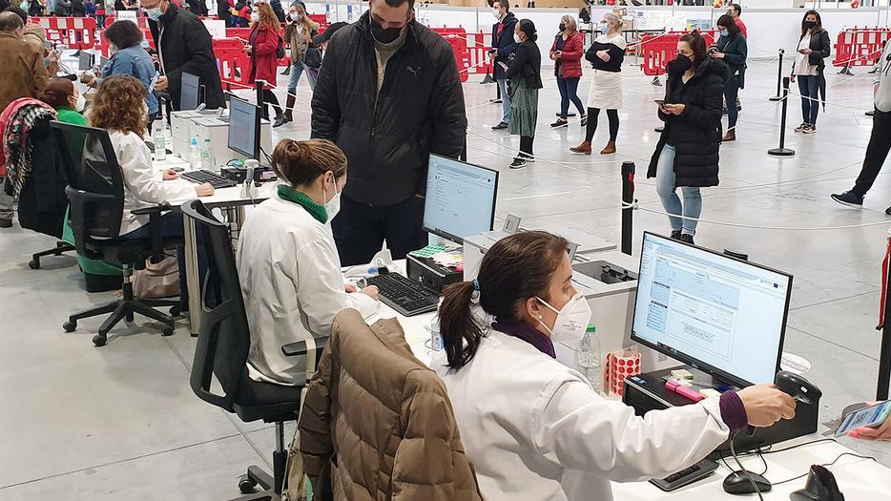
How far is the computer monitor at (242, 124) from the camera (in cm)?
598.6
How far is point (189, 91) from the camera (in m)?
7.242
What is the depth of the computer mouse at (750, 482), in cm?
238.5
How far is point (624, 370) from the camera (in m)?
2.857
